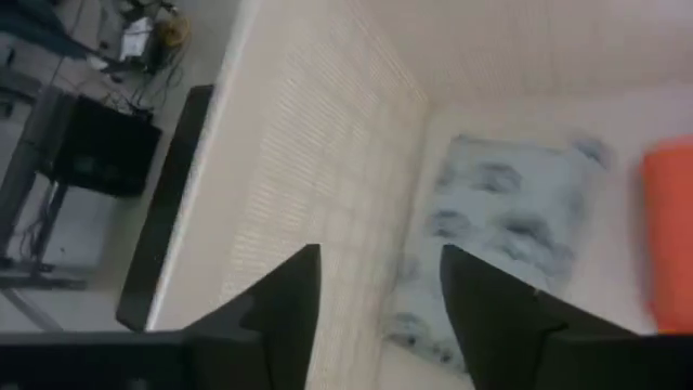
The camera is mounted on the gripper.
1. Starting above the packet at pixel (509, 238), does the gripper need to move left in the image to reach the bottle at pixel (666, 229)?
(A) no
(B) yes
A
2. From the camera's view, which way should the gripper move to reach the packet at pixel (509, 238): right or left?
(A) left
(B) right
B
